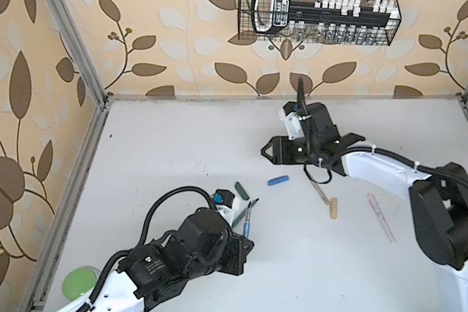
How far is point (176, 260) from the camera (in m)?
0.590
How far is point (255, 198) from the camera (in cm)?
99.7
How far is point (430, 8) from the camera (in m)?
1.011
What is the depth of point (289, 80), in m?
1.213
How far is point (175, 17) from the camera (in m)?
1.041
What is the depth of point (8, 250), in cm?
83.6
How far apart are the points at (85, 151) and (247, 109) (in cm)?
49.9
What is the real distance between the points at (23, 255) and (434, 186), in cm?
88.6
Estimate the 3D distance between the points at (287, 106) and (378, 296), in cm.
46.9
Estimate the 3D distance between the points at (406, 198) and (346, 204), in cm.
43.5
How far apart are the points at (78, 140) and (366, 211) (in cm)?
86.0
